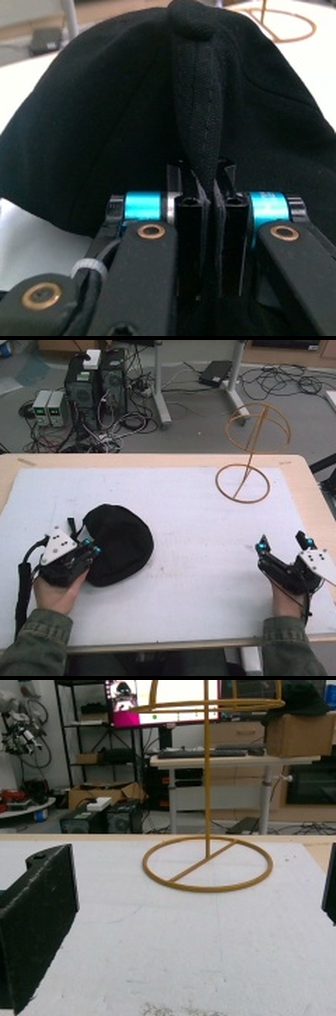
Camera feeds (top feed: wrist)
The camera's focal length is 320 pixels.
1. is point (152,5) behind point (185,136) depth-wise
yes
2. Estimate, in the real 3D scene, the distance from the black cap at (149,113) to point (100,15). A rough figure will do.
about 111in
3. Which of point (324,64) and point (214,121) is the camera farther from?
point (324,64)
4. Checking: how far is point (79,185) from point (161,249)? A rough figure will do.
about 3in
